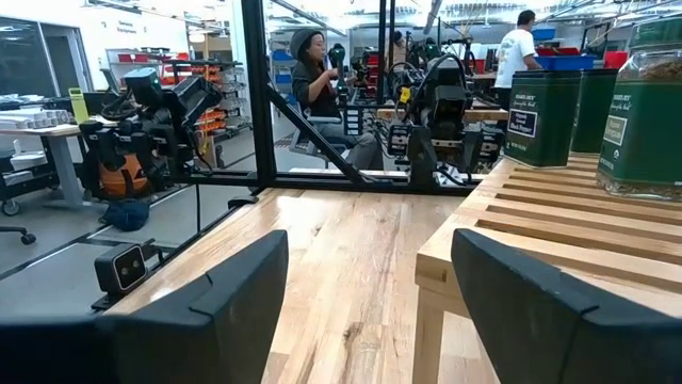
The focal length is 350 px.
Sliding the camera sideways to centre the green jar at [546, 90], which way should it move, left or right?
right
Which way would a fan aimed from the green lid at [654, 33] at the green jar push the air, right or left as seen by the camera?
left
Suppose you trimmed away the right half of the picture. Would most of the green lid remain?
no
